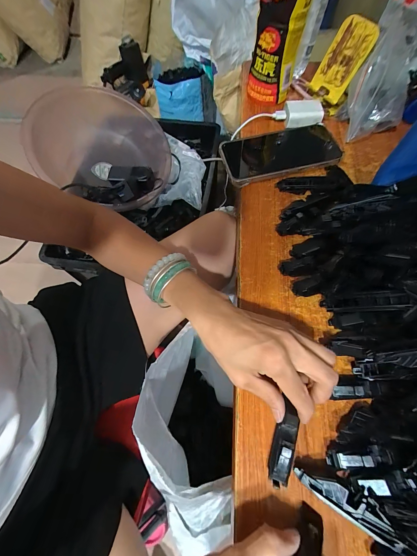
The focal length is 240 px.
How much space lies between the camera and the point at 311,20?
0.37 metres

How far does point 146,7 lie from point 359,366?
1.42 m

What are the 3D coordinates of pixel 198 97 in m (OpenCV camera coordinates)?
(-0.035, -0.606, 0.814)

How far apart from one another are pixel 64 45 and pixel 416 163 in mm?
2266

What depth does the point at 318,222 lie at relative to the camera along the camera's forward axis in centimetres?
28.0

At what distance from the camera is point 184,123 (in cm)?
86.8

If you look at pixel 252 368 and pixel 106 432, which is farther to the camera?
pixel 106 432

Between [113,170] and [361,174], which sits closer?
[361,174]

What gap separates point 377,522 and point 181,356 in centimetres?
32.9

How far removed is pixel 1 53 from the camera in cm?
155.2

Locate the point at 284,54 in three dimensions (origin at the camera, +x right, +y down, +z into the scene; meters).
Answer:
(0.109, -0.318, 0.345)

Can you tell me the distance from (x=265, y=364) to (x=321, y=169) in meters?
0.30

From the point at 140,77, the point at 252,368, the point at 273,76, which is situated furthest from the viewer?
the point at 140,77

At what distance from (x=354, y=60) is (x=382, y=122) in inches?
3.77

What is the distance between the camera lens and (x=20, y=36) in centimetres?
152.2

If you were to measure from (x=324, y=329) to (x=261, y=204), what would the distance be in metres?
0.18

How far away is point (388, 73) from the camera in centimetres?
31.7

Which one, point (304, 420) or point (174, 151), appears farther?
point (174, 151)

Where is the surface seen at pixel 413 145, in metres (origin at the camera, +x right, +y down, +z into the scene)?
(0.209, -0.135, 0.246)

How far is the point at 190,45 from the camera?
2.344 ft

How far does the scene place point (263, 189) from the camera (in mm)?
337

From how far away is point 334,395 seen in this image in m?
0.22

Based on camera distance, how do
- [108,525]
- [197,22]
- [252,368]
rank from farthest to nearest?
[197,22]
[108,525]
[252,368]
